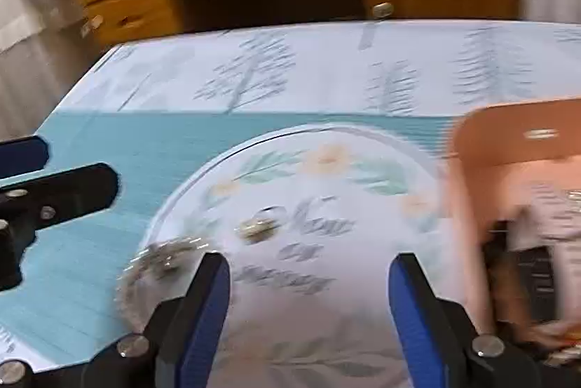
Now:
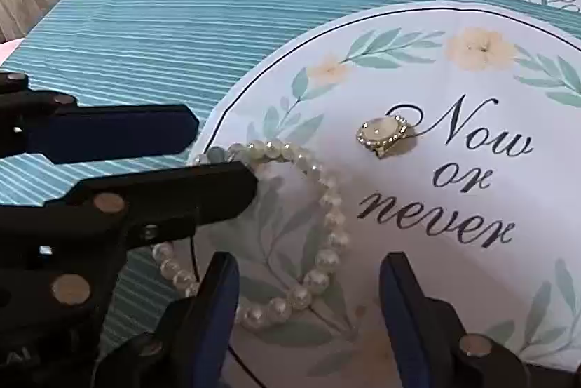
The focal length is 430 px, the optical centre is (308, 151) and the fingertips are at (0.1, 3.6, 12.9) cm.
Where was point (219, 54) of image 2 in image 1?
[158, 176]
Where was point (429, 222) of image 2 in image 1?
[275, 281]
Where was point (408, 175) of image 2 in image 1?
[264, 253]
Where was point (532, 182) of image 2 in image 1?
[347, 251]
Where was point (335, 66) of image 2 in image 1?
[230, 183]
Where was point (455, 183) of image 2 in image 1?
[295, 256]
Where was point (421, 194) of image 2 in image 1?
[271, 264]
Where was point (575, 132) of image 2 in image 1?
[385, 213]
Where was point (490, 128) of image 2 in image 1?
[325, 217]
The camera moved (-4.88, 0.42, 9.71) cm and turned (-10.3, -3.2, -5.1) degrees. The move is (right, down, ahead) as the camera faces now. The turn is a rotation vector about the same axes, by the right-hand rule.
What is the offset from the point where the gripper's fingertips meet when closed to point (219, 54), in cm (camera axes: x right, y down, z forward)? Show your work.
Match in image 1: (158, 176)
Lens distortion: too large to triangulate
Depth ≈ 21.3 cm
Right of the camera ≈ -4.6 cm
Down from the camera ≈ -5.0 cm
From the fingertips = (right, down, depth) - fingertips = (-4.6, -5.0, 21.3) - (0.1, 3.6, 12.9) = (-4.7, -8.6, 8.4) cm
Between the fingers? no
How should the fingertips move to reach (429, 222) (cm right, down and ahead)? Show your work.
Match in image 1: (275, 281)
Lens distortion: small
With the camera's turn undone = (275, 281) rotated by (10.3, 3.2, 5.1) degrees = (292, 198)
Disparity in x = 292 - 429 = -137 px
Pixels from centre = 292 - 308 = -16 px
Depth = (focal length · move right - pixels from centre · move ahead) / disparity = (430 · (-4.88) - (-16) · 9.71) / (-137) = (-2098.4 - (-155.36)) / (-137) = -1943.04 / (-137) = 14.2 cm
Right of the camera = (x - centre x) · depth / focal length = (429 - 308) · 14.2 / 430 = 4.0 cm
Down from the camera = (y - centre y) · depth / focal length = (222 - 151) · 14.2 / 430 = 2.3 cm
From the fingertips = (right, down, depth) - fingertips = (4.0, 2.3, 14.2) - (0.1, 3.6, 12.9) = (3.9, -1.3, 1.3) cm
Between the fingers? no
